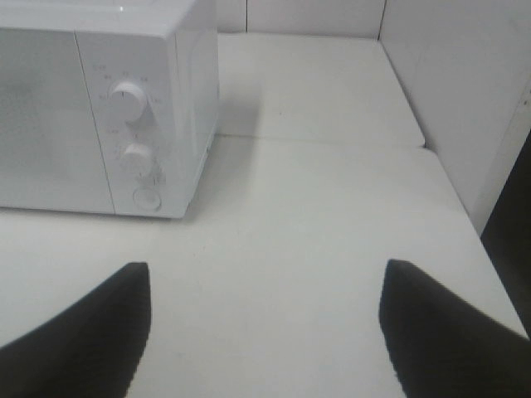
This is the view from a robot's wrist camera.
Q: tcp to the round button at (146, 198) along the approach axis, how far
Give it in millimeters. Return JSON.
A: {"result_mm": 395}
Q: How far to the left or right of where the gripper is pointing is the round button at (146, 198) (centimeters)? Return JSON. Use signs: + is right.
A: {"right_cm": -14.5}
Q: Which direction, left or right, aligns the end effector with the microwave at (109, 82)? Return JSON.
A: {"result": "left"}
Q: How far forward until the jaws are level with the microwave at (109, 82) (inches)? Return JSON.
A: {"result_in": 13.8}
